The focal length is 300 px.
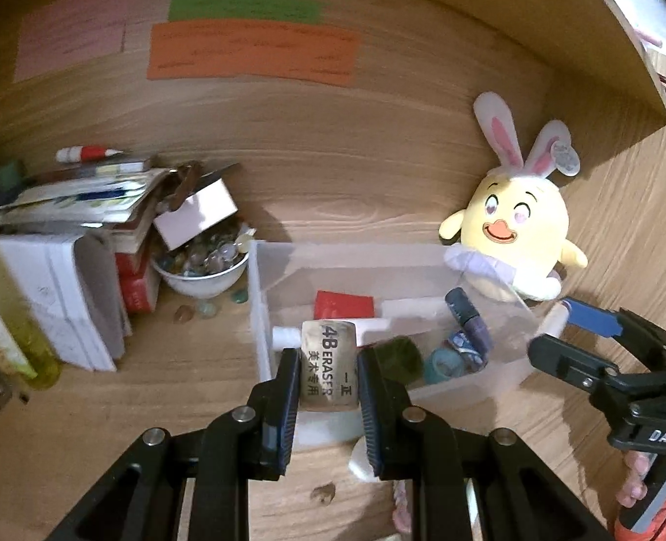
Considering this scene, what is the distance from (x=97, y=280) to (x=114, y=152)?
138mm

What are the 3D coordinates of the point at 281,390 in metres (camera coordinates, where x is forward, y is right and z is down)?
(0.089, -0.016, 0.038)

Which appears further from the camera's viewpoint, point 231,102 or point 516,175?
point 516,175

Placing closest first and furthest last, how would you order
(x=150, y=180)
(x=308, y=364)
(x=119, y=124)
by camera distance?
(x=308, y=364), (x=150, y=180), (x=119, y=124)

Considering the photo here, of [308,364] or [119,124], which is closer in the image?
[308,364]

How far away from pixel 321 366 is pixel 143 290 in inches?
7.97

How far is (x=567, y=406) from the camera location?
246mm

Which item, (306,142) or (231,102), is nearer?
(231,102)

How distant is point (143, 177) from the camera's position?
7.55 inches

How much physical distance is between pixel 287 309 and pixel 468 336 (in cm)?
19.9

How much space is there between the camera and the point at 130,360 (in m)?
0.22

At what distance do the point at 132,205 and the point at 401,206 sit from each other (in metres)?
0.33

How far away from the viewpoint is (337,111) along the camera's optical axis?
0.29 m

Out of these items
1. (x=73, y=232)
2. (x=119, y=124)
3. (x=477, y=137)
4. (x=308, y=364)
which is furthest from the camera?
(x=477, y=137)

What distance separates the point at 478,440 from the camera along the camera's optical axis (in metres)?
0.07

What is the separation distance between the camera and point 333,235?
395 millimetres

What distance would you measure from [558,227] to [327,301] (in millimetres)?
298

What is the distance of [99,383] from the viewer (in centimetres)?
18.8

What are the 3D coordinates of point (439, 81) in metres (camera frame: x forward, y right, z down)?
(0.295, 0.128, -0.230)

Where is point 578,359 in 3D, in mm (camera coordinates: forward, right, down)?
(105, 121, 42)

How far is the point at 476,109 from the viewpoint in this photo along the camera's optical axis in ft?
1.04

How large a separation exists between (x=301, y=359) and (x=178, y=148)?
26.4 centimetres

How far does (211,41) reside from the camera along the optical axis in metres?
0.21
